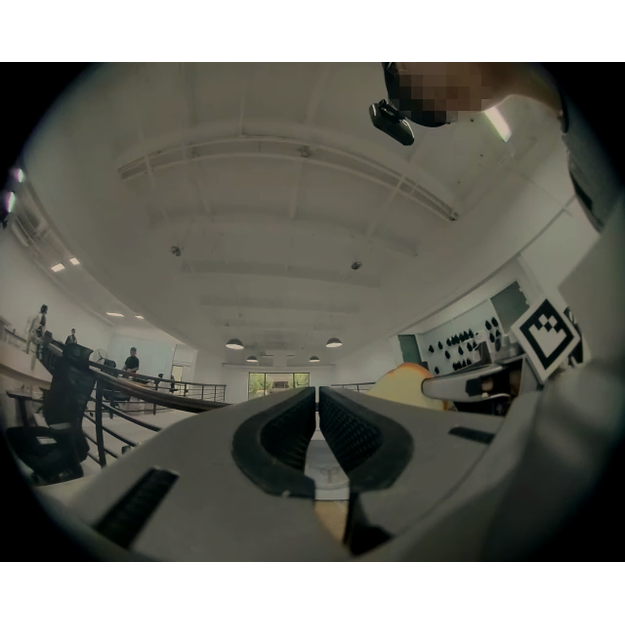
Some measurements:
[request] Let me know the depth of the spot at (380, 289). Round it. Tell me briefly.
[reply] Around 4.3 metres.
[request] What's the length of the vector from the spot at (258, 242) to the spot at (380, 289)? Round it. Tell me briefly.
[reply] It's about 3.6 metres.
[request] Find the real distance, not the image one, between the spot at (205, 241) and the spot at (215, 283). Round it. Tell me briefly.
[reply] Close to 1.4 metres.
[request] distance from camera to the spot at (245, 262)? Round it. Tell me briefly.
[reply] Roughly 3.3 metres from the viewpoint.
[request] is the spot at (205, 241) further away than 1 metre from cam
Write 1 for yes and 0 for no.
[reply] 1
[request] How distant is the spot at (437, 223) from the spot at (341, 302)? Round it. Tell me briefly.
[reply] About 3.4 metres.
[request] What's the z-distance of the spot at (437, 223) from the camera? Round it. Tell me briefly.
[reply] That's 2.2 metres.
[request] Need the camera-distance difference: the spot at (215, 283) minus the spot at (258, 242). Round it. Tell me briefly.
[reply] by 0.8 metres
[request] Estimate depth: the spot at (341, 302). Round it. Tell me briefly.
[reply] Somewhere near 4.9 metres.
